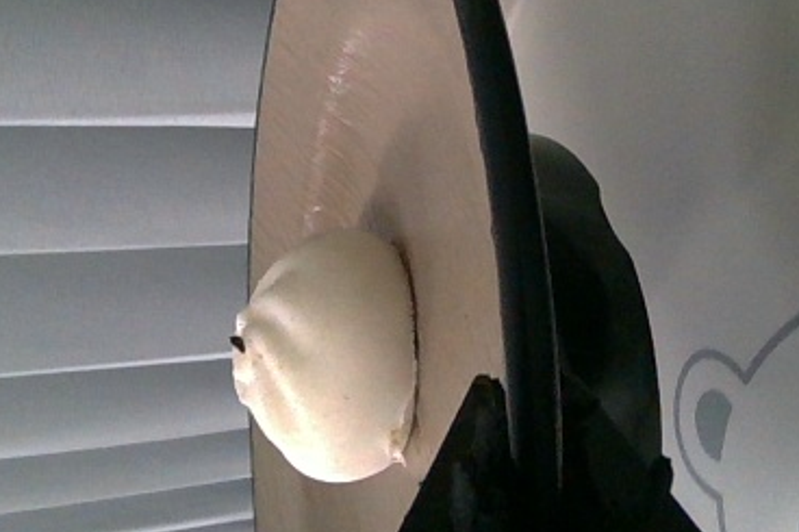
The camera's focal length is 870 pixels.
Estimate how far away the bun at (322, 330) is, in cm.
18.4
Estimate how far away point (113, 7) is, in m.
0.39
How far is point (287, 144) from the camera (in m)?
0.24
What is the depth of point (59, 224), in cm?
48.0
